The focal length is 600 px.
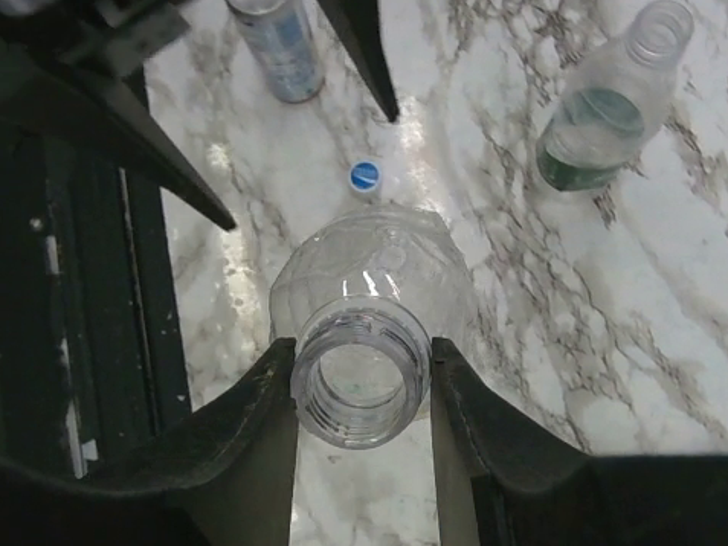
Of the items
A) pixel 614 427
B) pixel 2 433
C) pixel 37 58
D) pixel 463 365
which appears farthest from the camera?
pixel 2 433

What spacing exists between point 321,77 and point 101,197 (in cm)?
22.7

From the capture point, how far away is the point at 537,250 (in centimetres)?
50.6

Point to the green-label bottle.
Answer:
(602, 119)

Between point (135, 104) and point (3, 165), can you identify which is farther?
point (3, 165)

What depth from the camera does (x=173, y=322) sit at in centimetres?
52.8

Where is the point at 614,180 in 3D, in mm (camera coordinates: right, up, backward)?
(218, 80, -511)

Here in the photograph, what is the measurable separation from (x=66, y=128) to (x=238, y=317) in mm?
329

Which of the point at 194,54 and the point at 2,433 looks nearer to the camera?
the point at 2,433

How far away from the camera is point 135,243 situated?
544 millimetres

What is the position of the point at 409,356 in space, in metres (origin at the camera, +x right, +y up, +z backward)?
(0.010, -0.019, -0.136)

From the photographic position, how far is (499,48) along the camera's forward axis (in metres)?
0.542

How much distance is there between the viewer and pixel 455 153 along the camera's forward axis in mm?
528

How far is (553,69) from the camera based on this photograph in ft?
1.752

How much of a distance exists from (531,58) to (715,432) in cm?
35.6

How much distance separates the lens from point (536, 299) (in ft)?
1.634

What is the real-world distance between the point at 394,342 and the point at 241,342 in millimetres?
397

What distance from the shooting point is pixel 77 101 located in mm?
194

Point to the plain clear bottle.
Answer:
(365,272)
